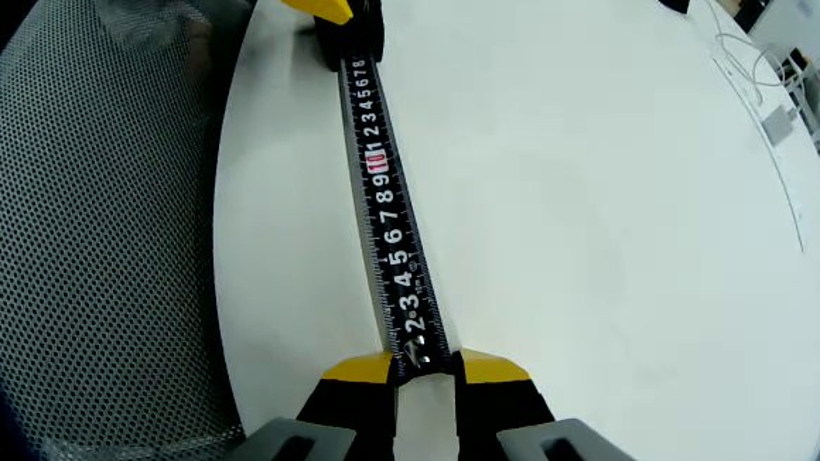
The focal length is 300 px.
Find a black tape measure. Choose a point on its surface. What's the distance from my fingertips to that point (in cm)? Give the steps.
Where the fingertips would meet: at (425, 350), depth ≈ 12.5 cm
Black tape measure: at (403, 299), depth ≈ 12.6 cm
Forward = object depth - fingertip depth = 12.6 - 12.5 = 0.1 cm
Right of the fingertips ≈ -0.9 cm
Down from the fingertips ≈ -2.5 cm
Distance = sqrt(forward^2 + right^2 + down^2) = sqrt(0.1^2 + (-0.9)^2 + (-2.5)^2) = 2.7 cm
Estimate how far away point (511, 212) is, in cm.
14.9
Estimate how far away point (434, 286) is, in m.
0.138
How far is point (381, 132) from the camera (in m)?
0.157
